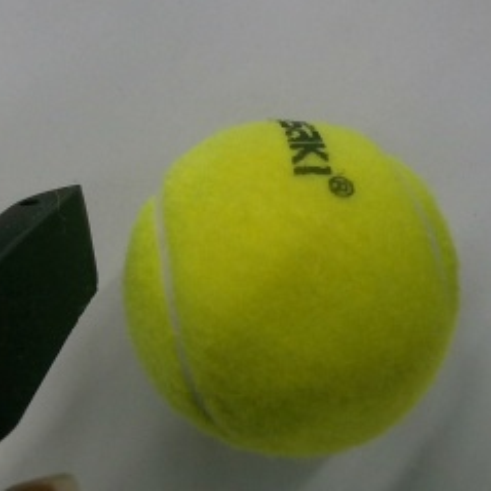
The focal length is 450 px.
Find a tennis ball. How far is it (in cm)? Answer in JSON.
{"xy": [290, 286], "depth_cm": 6.4}
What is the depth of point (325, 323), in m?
0.065
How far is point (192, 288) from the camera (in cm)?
6.7
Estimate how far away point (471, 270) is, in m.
0.131
